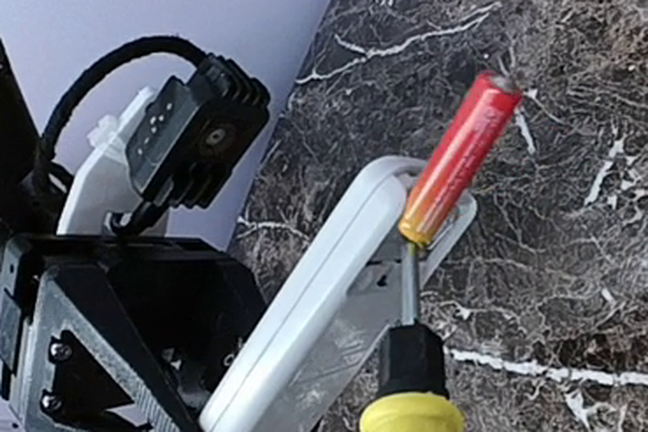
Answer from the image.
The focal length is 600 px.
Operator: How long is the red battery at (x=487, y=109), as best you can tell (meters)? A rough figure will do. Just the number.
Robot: 0.04
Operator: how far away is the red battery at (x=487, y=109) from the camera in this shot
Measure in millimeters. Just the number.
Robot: 122
